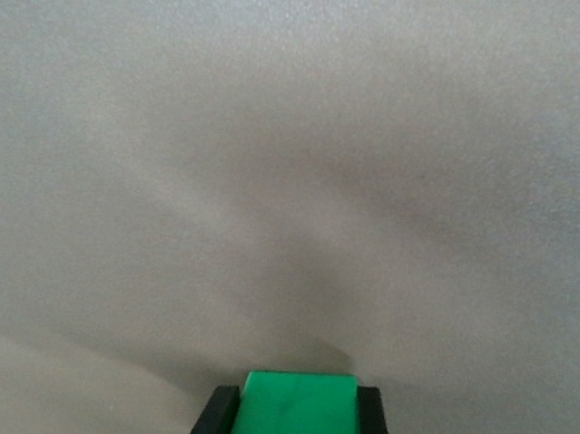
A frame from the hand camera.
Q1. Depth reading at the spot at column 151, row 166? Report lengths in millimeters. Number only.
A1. 145

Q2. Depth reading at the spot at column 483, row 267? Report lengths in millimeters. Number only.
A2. 136

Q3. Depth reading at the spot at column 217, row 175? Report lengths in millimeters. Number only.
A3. 142

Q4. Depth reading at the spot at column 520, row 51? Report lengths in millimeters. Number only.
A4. 119

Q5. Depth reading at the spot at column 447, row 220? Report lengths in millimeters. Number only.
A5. 134

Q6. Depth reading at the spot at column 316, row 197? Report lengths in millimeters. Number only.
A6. 139

